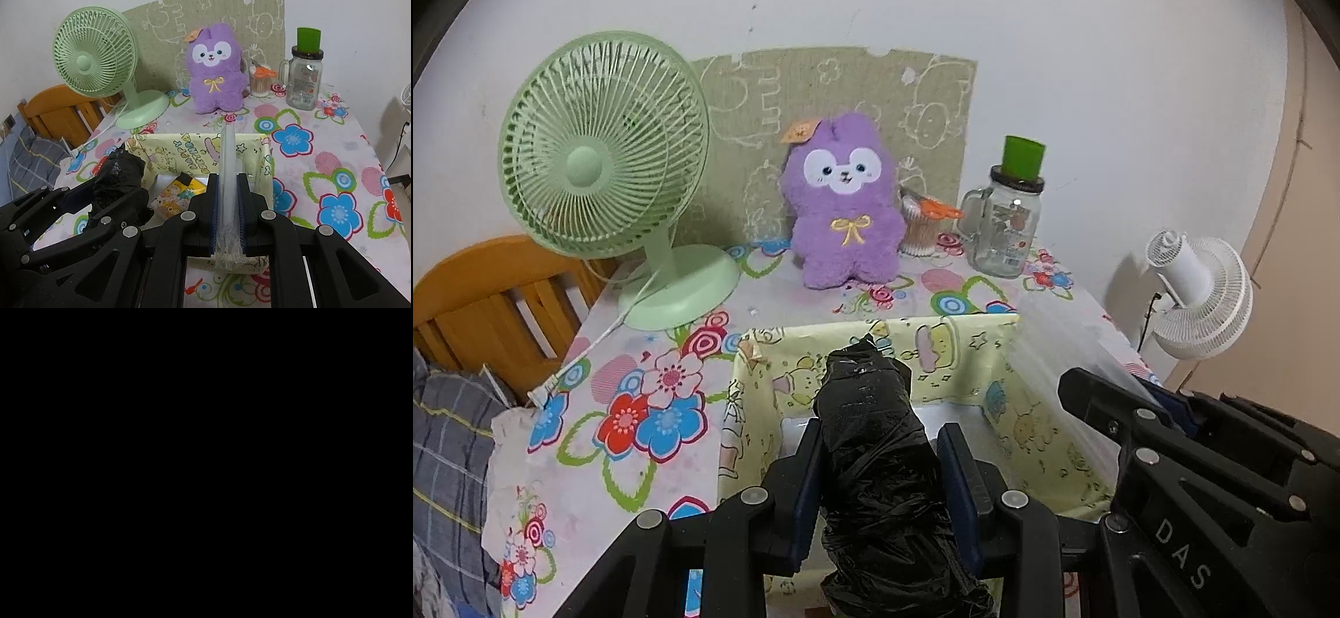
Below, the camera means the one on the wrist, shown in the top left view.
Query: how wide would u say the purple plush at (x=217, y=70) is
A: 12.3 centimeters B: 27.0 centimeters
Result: A
